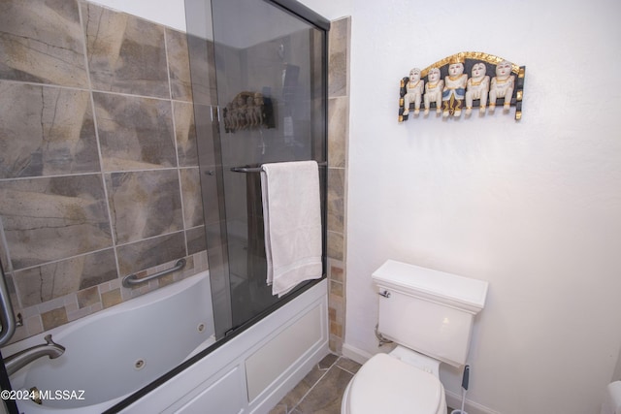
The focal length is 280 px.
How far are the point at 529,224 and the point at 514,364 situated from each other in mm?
668

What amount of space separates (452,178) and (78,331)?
5.97 feet

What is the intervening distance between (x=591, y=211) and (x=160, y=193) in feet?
6.20

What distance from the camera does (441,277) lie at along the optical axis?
1355 millimetres

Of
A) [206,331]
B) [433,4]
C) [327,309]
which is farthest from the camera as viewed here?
[327,309]

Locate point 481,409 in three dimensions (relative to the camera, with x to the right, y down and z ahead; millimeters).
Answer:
(865, 1025, 1424)

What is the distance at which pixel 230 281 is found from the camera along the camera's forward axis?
134 cm

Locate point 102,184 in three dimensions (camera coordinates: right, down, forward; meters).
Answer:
(-0.93, -0.10, 1.26)

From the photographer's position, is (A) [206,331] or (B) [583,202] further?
(A) [206,331]

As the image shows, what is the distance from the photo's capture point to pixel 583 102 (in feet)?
3.34

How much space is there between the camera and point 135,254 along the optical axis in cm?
142

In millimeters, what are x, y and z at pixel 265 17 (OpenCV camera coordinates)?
(-210, -882, 1313)

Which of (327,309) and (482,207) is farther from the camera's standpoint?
(327,309)

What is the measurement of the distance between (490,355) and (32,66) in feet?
7.50

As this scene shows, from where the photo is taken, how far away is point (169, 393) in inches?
41.1

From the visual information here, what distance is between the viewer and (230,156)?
126cm

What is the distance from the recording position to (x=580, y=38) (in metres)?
0.99

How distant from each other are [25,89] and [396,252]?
174 cm

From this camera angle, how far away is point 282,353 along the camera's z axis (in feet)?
5.17

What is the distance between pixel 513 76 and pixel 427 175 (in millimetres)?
507

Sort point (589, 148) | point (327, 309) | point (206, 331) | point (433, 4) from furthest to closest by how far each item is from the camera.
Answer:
point (327, 309) → point (206, 331) → point (433, 4) → point (589, 148)

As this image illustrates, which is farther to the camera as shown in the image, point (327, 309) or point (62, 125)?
point (327, 309)

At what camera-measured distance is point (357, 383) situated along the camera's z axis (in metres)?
1.16
